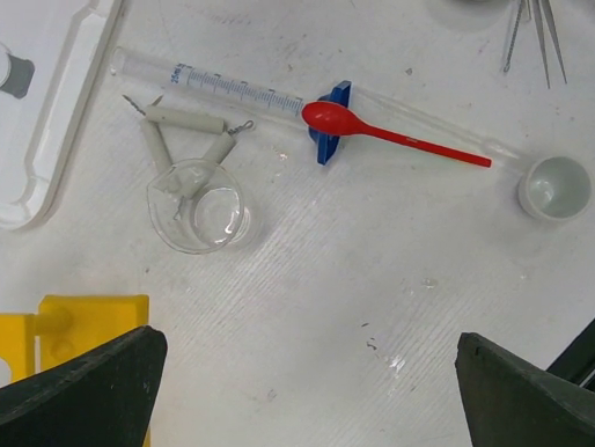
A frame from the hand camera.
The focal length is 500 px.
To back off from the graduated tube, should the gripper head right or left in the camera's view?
right
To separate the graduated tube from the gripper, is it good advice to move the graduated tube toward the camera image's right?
no
